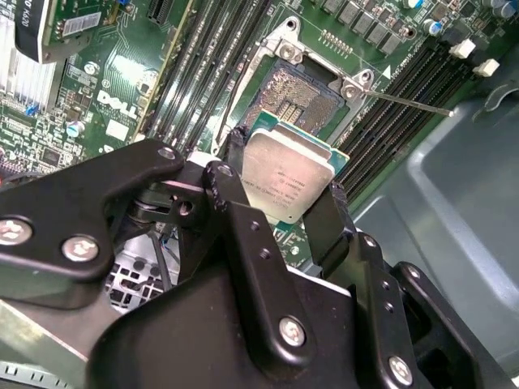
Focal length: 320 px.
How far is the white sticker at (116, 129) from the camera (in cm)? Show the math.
Actual span ≈ 1.3 cm
Edge pixels: (108, 126), (126, 134)
Span in the image = √((126 - 108)² + (134 - 126)²) = 20 px
Depth = focal length × actual span / span in the image = 320 × 1.3 / 20 = 20.8 cm
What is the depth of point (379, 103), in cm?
20.7
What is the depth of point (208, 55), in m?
0.190
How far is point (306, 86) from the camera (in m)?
0.200
